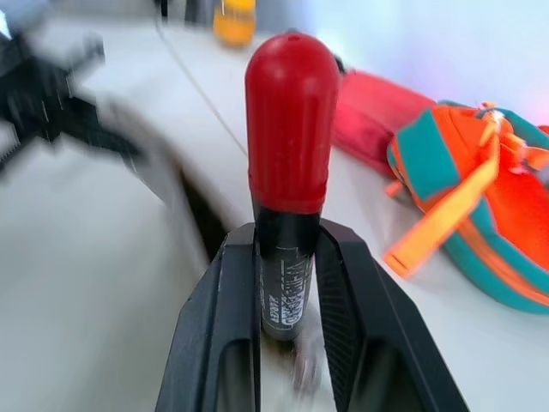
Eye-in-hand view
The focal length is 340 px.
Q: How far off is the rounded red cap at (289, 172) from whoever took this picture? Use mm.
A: About 74 mm from the camera.
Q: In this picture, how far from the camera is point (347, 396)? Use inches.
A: Roughly 2.7 in from the viewpoint.
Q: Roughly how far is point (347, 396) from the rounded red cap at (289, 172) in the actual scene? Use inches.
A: That's roughly 1.9 in.
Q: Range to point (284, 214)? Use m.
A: Approximately 0.081 m.
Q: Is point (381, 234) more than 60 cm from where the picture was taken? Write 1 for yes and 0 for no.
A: 0
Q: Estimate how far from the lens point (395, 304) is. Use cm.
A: Somewhere near 6.4 cm.
